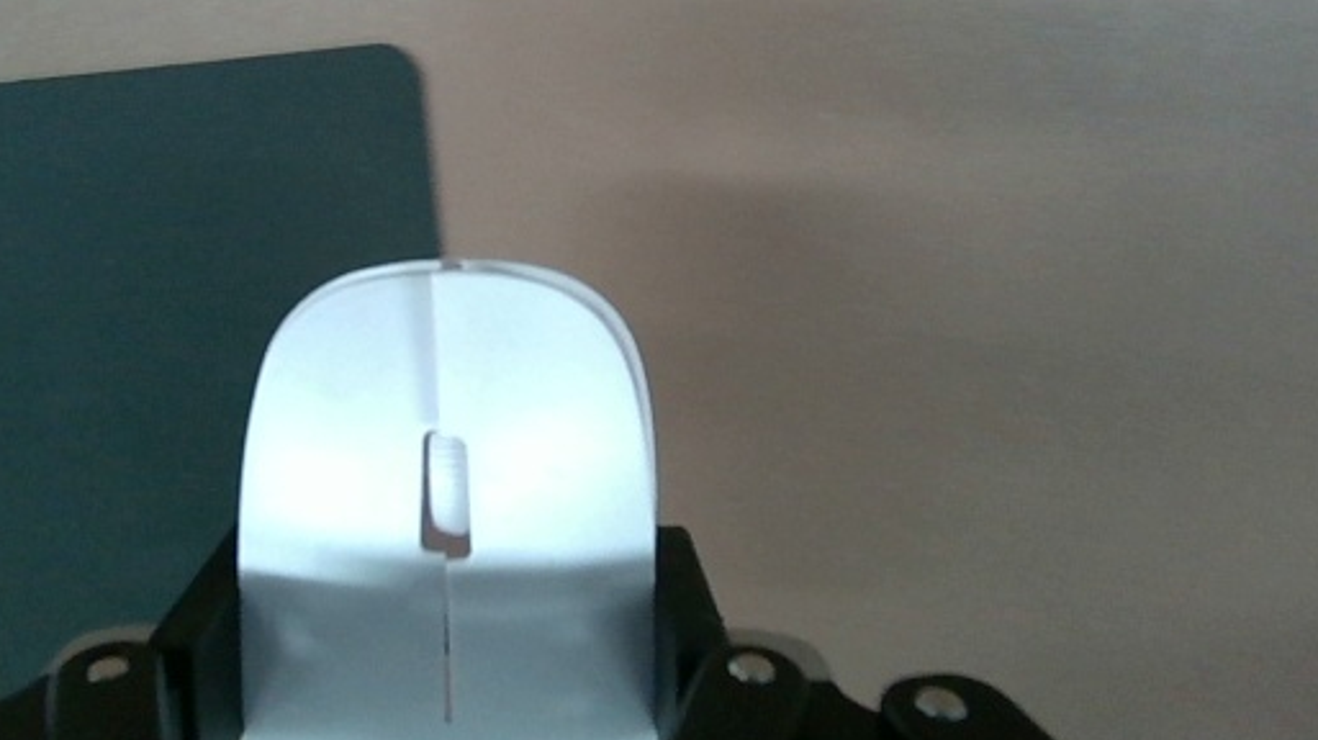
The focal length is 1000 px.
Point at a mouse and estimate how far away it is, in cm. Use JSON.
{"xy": [445, 486], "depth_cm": 13.5}
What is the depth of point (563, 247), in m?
0.267
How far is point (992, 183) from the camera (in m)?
0.256
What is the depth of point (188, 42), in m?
0.261
